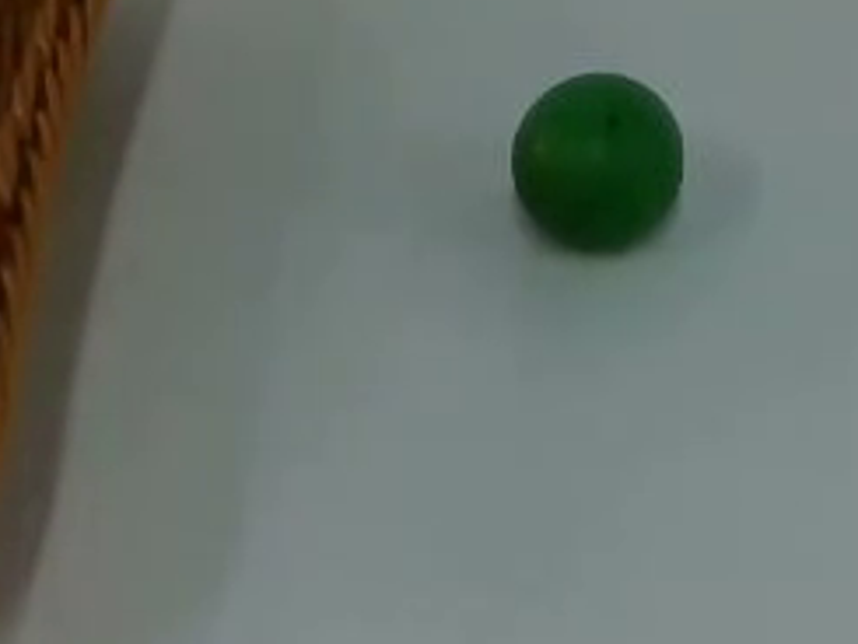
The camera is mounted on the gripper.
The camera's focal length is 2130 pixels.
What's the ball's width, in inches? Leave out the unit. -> 1.7
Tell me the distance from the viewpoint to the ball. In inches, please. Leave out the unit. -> 20.9
